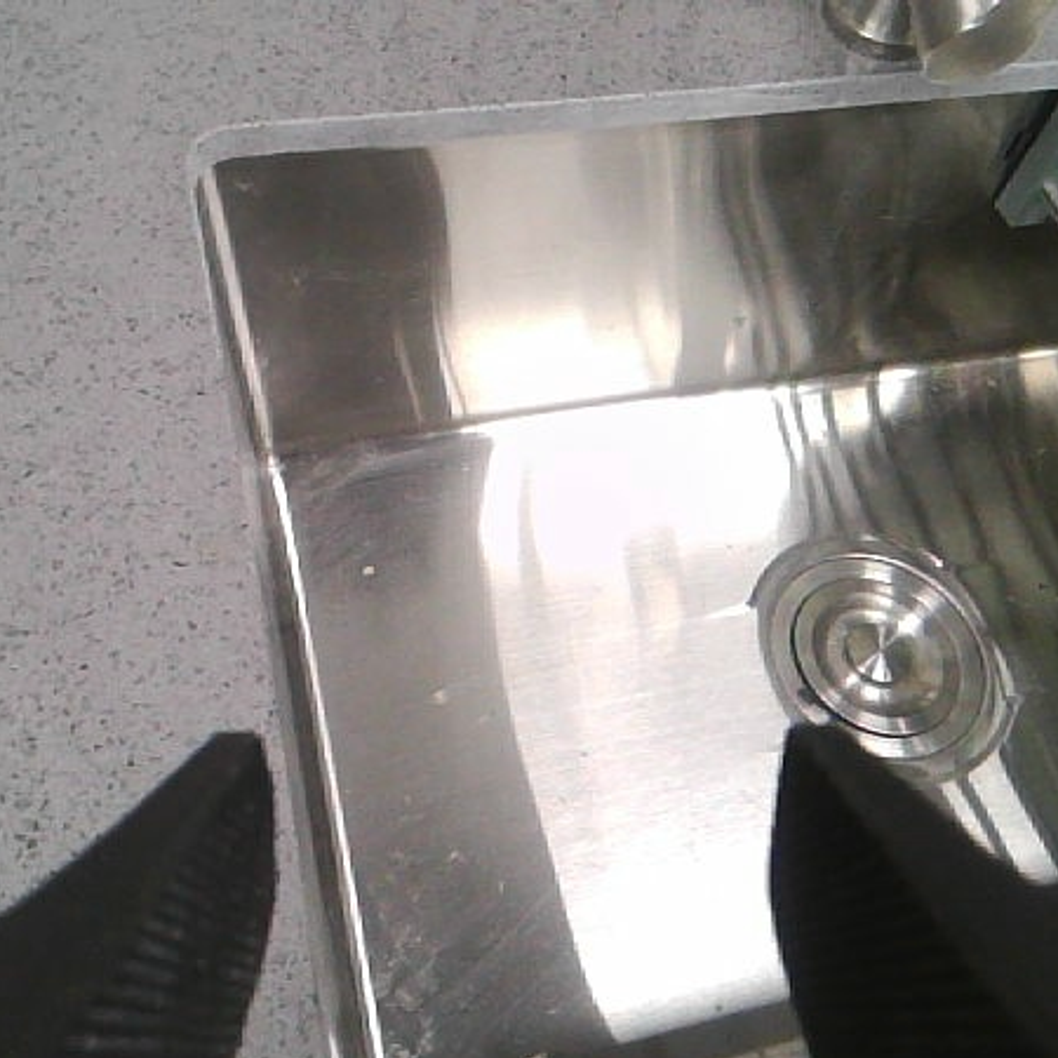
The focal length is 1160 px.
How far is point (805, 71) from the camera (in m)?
0.476
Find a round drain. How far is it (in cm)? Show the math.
Location: (875, 640)
Edges: (761, 583), (1011, 709)
Apparent span = √((1011 − 761)² + (709 − 583)²) = 280 px
Real span ≈ 13.6 cm
Depth = focal length × real span / apparent span = 1160 × 13.6 / 280 = 56.3 cm
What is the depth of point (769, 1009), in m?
0.491
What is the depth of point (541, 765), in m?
0.529
